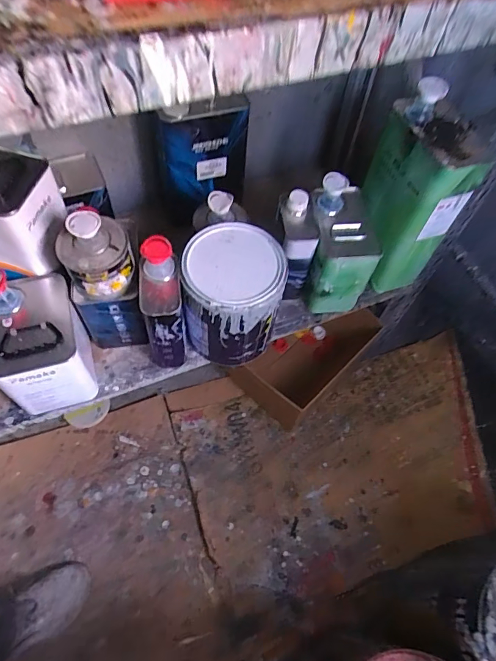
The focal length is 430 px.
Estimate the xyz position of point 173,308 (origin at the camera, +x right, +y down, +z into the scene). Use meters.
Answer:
(-0.107, -0.031, 0.605)

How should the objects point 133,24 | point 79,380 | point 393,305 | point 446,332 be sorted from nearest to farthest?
point 133,24 < point 79,380 < point 393,305 < point 446,332

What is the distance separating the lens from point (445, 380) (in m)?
1.146

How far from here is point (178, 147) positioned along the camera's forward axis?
0.759 m

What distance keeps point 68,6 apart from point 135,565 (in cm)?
97.9

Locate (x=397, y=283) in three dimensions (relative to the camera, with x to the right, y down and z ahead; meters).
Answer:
(0.299, -0.094, 0.847)

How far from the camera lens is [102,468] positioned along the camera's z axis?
0.997 metres

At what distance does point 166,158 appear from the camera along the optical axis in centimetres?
78.8

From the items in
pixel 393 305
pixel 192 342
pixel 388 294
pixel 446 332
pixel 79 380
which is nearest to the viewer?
pixel 79 380

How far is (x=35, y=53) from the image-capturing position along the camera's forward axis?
0.306m

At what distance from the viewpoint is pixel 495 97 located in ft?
3.491

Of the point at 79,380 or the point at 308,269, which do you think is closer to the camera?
the point at 79,380

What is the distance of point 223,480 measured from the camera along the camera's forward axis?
1.000 m

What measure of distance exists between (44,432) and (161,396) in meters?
0.285

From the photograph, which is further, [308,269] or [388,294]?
[388,294]

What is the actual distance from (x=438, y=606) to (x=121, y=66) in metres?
0.896

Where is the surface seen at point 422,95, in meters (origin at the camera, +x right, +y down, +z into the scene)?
(0.256, -0.344, 0.623)

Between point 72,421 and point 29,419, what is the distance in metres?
0.339

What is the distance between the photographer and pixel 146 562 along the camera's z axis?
0.930 meters

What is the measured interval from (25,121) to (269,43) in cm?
20.4

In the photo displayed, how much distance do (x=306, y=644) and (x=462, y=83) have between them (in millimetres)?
1306

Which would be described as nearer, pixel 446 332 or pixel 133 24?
pixel 133 24

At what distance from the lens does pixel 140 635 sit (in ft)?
2.849
